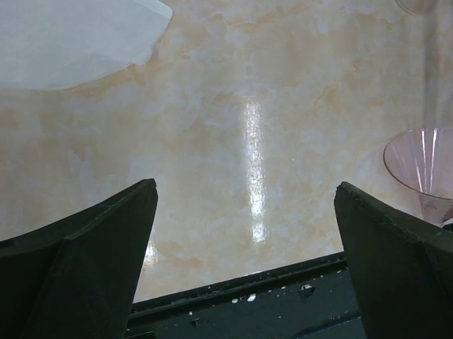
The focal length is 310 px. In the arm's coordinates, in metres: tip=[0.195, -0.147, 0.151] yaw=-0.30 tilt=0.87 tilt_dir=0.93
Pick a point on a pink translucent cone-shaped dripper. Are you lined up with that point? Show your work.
Pink translucent cone-shaped dripper: at (443, 173)
Where the gripper would land if lowered straight down: (188, 162)
Gap right in the picture ~ 0.328 m
Gap up in the picture ~ -0.027 m
Picture right, in the arm's axes = (cos(yaw), sin(yaw)) = (cos(-0.30), sin(-0.30)) = (0.955, -0.296)
Picture up, in the arm's axes = (-sin(yaw), cos(yaw)) = (0.296, 0.955)
Move = gap right * picture right + gap up * picture up = 0.328 * (0.955, -0.296) + (-0.027) * (0.296, 0.955) = (0.305, -0.123) m
Target = tip + move = (0.195, -0.147) + (0.305, -0.123) = (0.500, -0.270) m
Distance to move = sqrt(0.305**2 + (-0.123)**2) = 0.329 m
Lined up (within 0.02 m)? 0.329 >= 0.02, so no
